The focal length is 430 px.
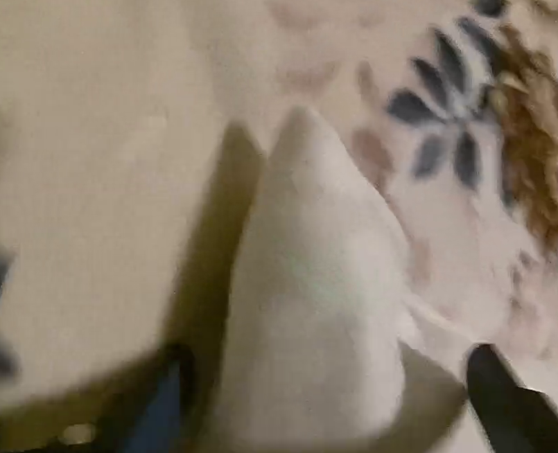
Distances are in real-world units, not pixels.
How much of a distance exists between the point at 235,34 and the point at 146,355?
91 millimetres

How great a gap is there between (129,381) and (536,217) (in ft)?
0.730

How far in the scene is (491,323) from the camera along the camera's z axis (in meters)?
0.191

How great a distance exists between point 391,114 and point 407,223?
0.041 meters

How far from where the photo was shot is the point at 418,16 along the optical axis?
15.3 cm

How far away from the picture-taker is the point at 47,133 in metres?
0.088

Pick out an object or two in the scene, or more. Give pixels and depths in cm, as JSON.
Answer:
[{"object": "flowery bed cover", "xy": [462, 94], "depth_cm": 17.0}]

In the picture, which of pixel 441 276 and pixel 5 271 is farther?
pixel 441 276

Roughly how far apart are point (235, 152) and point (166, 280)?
3.9cm

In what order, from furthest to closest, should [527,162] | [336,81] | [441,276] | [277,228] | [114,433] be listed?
1. [527,162]
2. [441,276]
3. [336,81]
4. [277,228]
5. [114,433]

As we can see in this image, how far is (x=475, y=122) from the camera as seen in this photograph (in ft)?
0.577

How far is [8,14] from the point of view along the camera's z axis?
0.079 m

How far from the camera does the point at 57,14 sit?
8.6 cm

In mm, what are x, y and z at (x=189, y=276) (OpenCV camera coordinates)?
(-24, 13, 111)

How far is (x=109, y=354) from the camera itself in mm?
101

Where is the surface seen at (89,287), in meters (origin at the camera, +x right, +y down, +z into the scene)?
(-0.047, 0.015, 0.097)

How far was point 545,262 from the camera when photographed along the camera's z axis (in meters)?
0.223

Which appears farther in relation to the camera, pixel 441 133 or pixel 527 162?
pixel 527 162
